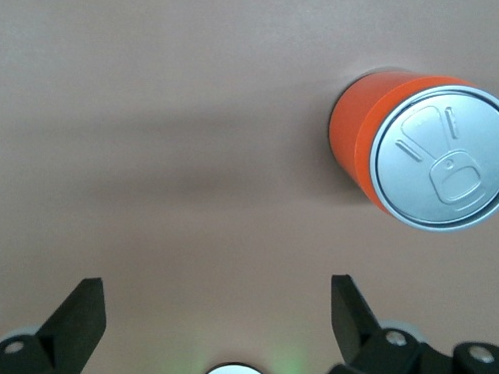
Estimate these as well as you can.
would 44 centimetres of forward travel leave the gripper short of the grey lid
No
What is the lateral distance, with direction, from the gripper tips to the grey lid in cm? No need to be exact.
Right by 23 centimetres
